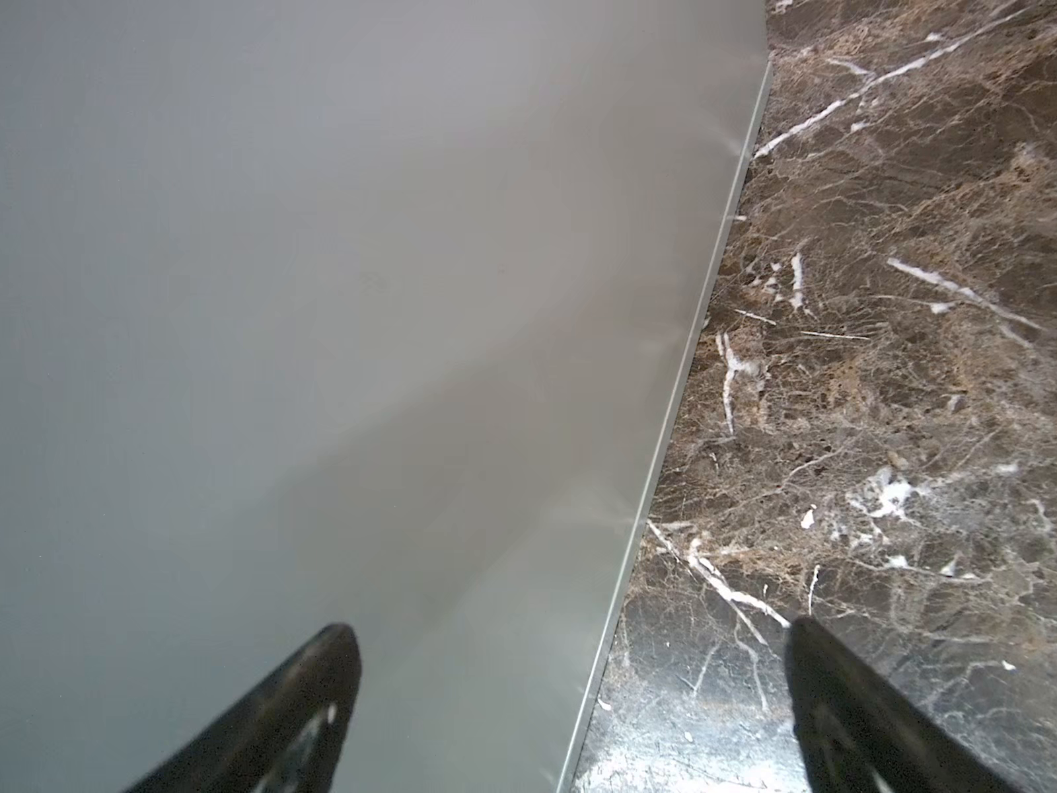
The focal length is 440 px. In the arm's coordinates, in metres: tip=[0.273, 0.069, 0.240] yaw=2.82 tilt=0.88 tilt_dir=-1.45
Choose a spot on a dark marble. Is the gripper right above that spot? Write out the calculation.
Dark marble: at (978, 172)
Where the gripper would land: (727, 574)
Offset right in the picture ≈ 0.178 m
Offset up in the picture ≈ 0.228 m
Picture right, in the arm's axes = (cos(yaw), sin(yaw)) = (cos(2.82), sin(2.82)) = (-0.949, 0.316)
Picture up, in the arm's axes = (-sin(yaw), cos(yaw)) = (-0.316, -0.949)
Move = offset right × picture right + offset up × picture up = 0.178 × (-0.949, 0.316) + 0.228 × (-0.316, -0.949) = (-0.241, -0.160) m
Target = tip + move = (0.273, 0.069) + (-0.241, -0.160) = (0.032, -0.091) m
Length of the move = √((-0.241)² + (-0.160)²) = 0.289 m
Lined up (within 0.02 m)? 0.289 ≥ 0.02, so no
